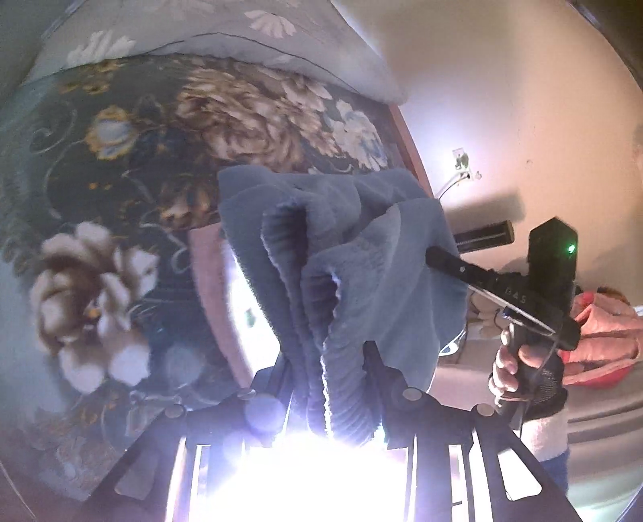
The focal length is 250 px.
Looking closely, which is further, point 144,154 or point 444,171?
point 444,171

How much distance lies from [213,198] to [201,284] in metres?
0.111

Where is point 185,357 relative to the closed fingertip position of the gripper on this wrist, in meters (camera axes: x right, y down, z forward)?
(-0.149, 0.046, 0.100)

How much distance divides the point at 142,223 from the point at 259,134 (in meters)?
0.220

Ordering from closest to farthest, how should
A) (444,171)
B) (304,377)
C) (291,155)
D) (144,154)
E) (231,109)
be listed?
(304,377)
(144,154)
(231,109)
(291,155)
(444,171)

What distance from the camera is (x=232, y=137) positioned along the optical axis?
11.45 inches

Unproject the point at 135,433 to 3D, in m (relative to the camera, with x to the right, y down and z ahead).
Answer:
(-0.202, 0.161, 0.171)

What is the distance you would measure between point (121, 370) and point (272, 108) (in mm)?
435

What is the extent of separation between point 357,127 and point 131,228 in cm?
52.6

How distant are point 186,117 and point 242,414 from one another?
35.2 cm

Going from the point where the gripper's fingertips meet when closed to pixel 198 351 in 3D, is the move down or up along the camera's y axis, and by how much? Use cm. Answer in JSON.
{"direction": "down", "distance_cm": 4.1}

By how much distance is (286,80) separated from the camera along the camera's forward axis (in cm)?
36.7

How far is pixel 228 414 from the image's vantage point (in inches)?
2.72

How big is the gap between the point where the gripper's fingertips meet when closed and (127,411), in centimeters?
23.0

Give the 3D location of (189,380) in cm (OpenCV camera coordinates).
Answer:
(-14.6, 10.7, 22.9)

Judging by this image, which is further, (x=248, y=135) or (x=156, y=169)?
(x=248, y=135)

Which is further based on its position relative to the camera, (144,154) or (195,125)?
(195,125)

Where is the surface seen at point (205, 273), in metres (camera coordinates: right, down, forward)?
(-0.117, -0.009, 0.228)

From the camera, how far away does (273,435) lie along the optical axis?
2.64 inches

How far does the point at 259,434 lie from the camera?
66 mm

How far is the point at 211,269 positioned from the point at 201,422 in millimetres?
184

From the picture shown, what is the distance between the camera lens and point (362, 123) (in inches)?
21.13

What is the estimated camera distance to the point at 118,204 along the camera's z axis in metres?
0.189

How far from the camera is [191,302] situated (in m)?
0.244

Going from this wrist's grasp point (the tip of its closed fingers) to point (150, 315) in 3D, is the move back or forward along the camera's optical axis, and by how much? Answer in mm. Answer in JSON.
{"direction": "forward", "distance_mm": 80}

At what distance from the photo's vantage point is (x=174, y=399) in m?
0.212

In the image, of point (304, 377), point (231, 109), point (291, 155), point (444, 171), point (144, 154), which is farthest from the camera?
point (444, 171)
